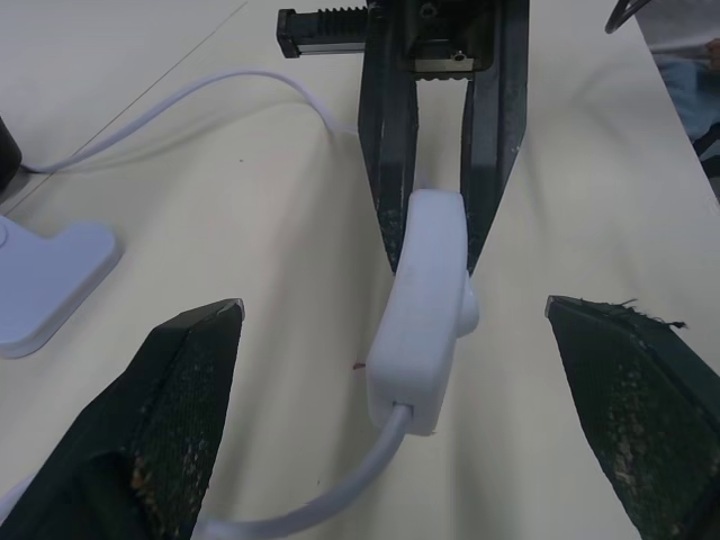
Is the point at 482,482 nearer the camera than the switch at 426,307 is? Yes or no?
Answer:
no
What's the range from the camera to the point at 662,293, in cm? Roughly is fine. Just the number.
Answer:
19
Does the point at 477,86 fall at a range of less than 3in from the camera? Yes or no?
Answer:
no
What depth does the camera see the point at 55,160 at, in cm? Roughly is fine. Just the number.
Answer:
29
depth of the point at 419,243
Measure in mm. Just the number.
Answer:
98
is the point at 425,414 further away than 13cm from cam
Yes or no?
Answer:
no
